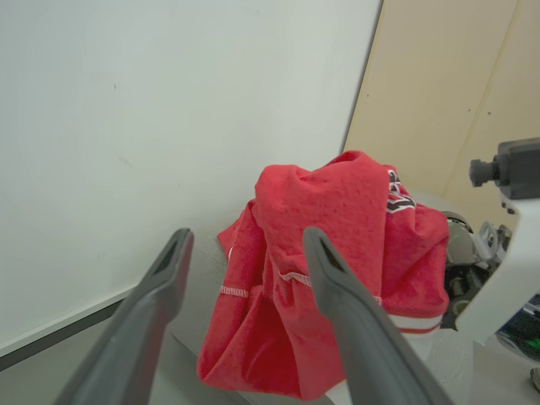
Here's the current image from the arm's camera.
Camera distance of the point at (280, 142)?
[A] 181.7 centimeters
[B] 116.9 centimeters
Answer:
[B]
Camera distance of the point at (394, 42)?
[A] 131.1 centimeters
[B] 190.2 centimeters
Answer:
[A]
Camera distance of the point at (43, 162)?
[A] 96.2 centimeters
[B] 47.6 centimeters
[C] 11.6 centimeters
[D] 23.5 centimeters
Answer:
[B]
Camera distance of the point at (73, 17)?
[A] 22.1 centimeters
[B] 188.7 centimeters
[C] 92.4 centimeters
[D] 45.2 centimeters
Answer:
[D]
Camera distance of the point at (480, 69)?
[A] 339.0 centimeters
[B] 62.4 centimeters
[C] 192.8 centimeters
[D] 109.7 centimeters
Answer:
[D]
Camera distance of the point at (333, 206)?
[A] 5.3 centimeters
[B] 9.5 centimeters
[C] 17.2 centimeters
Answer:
[C]
